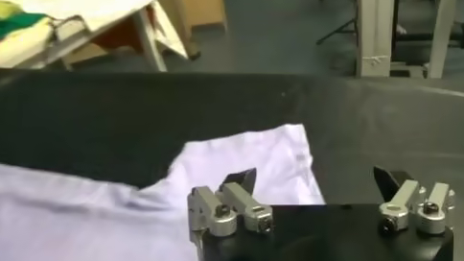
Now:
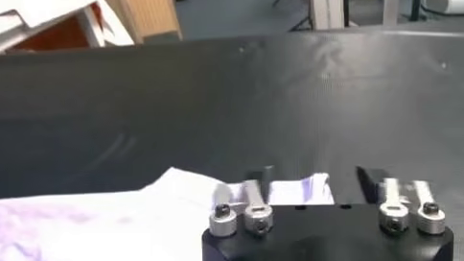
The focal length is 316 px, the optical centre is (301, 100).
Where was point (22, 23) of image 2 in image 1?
[84, 28]
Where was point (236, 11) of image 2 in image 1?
[282, 4]
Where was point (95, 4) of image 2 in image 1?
[149, 5]
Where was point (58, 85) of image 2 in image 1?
[109, 115]
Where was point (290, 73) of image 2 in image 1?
[330, 133]
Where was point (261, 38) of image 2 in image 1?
[304, 81]
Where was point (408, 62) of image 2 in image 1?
[460, 137]
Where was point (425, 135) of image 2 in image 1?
out of view
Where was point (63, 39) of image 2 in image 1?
[119, 36]
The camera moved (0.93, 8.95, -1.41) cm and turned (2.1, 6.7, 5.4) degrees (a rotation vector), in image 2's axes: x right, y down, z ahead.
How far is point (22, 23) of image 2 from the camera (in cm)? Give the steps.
Same point in image 1: (84, 28)
Lens distortion: small
Without the rotation = (84, 28) rotated by (-2.1, -6.7, -5.4) degrees = (20, 58)
Disparity in y = 58 − 23 = 35 px
Pixels from centre = 58 − 100 = -42 px
Depth = (focal length × move down − pixels from centre × move ahead) / disparity = (316 × 8.95 − (-42) × (-1.41)) / 35 = (2828.2 − 59.22) / 35 = 2768.98 / 35 = 79.1 cm
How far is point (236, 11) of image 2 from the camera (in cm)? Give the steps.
Same point in image 1: (282, 4)
Lens distortion: small
Without the rotation = (282, 4) rotated by (-2.1, -6.7, -5.4) degrees = (236, 19)
Disparity in y = 19 − 11 = 8 px, too small to triangulate
Estimated depth ≈ 321.7 cm
